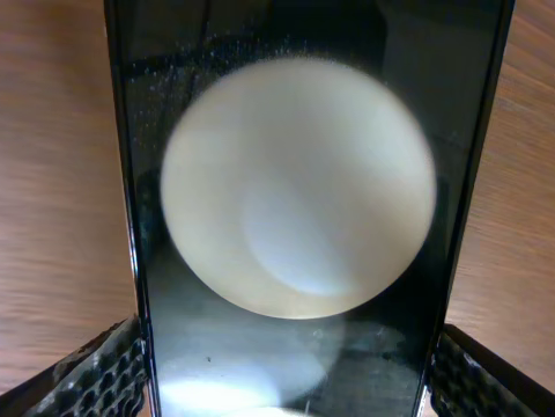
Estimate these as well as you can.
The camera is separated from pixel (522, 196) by one hundred fifty-two millimetres.
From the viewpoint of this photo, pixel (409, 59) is sixty-nine millimetres away.
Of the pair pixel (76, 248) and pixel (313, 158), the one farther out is pixel (76, 248).
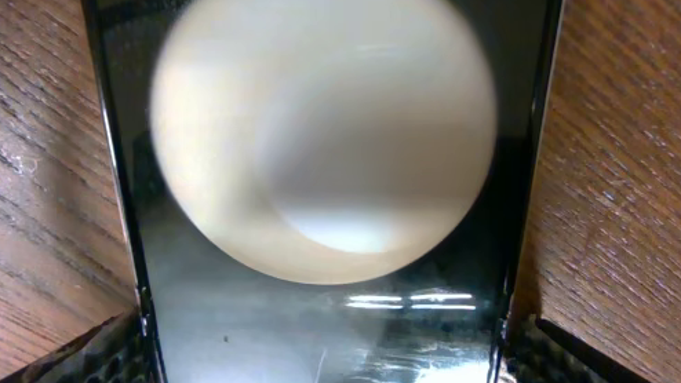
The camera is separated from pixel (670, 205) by eighty-six millimetres.
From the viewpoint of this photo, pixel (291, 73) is sixty-nine millimetres away.
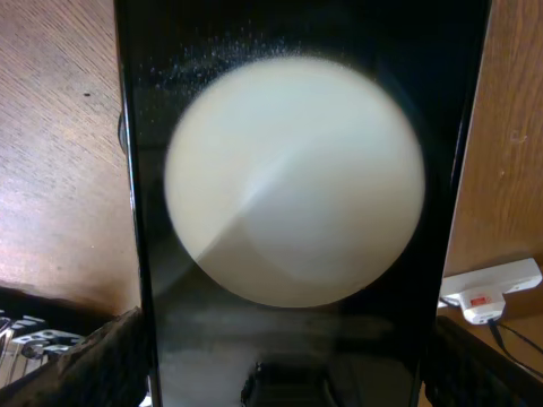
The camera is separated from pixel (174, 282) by eighty-seven millimetres.
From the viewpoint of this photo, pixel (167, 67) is seventy-one millimetres away.
